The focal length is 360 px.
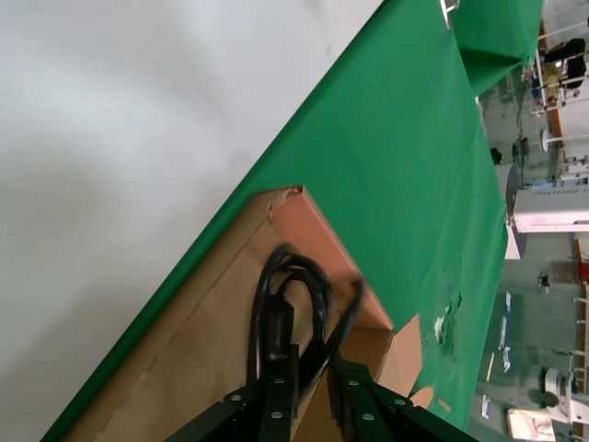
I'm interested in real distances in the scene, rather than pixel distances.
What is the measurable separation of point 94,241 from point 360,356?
0.249m

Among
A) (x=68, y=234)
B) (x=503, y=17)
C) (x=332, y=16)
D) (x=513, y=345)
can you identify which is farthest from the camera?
(x=513, y=345)

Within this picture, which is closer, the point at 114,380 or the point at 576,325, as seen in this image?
the point at 114,380

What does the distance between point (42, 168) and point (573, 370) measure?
788.8 centimetres

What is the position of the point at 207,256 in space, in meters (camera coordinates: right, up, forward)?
(-0.060, -0.022, 0.243)

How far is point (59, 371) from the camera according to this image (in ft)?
0.589

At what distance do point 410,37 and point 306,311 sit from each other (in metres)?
0.413

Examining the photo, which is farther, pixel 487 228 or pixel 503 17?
pixel 503 17

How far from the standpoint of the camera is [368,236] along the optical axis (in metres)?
0.407

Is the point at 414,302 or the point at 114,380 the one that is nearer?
the point at 114,380

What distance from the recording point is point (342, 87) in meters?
0.377

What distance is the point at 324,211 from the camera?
34.9cm

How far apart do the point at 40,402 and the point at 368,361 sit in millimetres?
249

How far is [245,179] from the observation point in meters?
0.277

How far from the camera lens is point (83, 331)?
188 millimetres

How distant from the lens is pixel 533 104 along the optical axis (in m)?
4.959

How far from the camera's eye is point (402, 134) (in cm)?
47.5

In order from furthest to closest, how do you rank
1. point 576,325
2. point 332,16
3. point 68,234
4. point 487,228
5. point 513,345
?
point 576,325 > point 513,345 > point 487,228 > point 332,16 > point 68,234

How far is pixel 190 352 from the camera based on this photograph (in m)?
0.238

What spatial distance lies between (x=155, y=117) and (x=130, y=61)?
0.113 feet

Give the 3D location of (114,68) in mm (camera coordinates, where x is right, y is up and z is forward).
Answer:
(-105, 89, 206)

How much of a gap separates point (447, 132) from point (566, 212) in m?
2.523

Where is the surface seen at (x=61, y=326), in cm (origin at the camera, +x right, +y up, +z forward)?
(-11.9, -5.2, 18.1)
